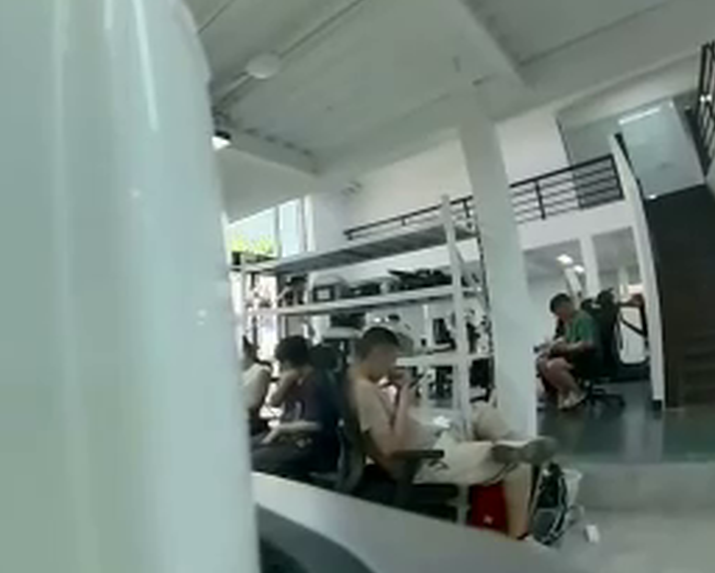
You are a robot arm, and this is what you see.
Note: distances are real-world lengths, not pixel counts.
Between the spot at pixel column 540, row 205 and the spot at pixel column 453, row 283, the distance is 4.6m.
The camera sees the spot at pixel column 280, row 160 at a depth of 2.8m.
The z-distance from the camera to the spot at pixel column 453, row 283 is 2.1m.
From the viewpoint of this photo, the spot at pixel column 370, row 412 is 1.7m away.
